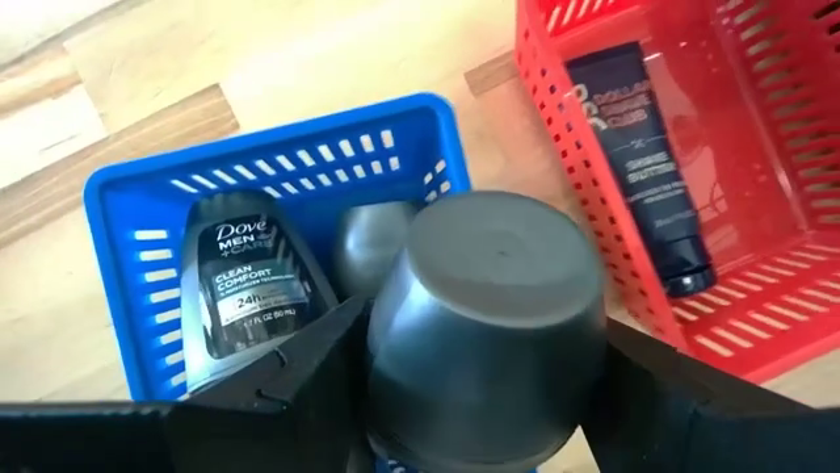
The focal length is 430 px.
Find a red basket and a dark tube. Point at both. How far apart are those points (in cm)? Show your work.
Red basket: pixel (742, 57), depth ≈ 17.6 cm
Dark tube: pixel (613, 90), depth ≈ 16.9 cm
Difference in the image plane ≈ 6.0 cm
Depth difference = 17.6 − 16.9 = 0.7 cm
Total distance = √(difference in the image plane² + depth difference²) = √(6.0² + 0.7²) = 6.0 cm
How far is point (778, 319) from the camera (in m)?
0.146
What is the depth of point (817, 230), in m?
0.178
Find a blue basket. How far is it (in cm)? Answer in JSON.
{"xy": [377, 153], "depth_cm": 15.1}
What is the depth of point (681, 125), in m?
0.181
